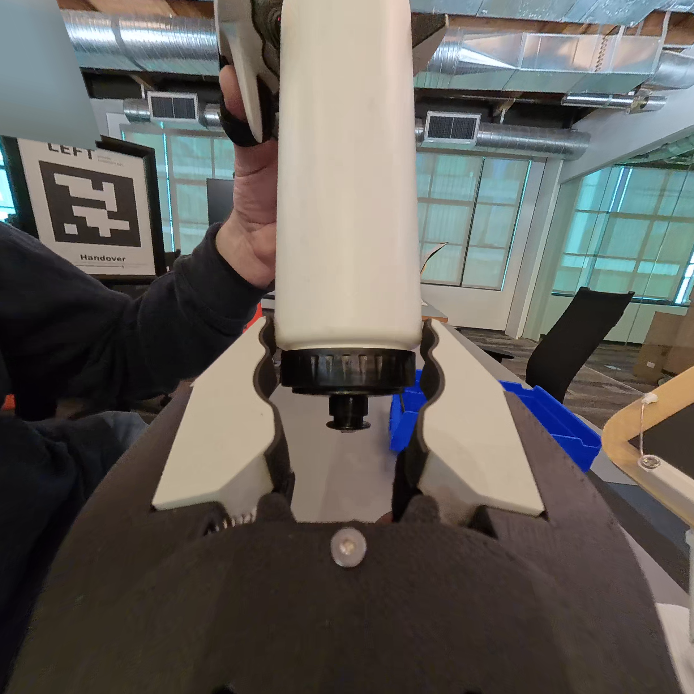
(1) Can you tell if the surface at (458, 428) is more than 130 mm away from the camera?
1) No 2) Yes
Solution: 1
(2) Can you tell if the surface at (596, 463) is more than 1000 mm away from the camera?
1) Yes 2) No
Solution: 2
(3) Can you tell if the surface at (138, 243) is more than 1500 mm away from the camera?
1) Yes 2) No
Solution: 2
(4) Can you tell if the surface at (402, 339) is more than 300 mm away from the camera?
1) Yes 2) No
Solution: 2
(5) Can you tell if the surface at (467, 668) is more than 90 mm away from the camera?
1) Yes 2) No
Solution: 2
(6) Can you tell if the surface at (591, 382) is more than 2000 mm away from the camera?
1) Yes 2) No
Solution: 1
